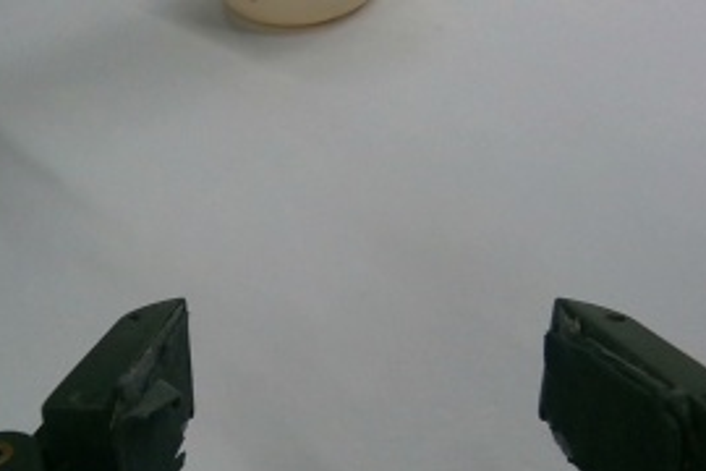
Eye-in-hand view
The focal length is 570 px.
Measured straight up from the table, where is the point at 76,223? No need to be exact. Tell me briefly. Its height is 0 cm.
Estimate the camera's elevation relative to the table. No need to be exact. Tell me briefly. The camera is at 17 cm.
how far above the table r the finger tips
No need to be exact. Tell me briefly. The drop is 8 cm.
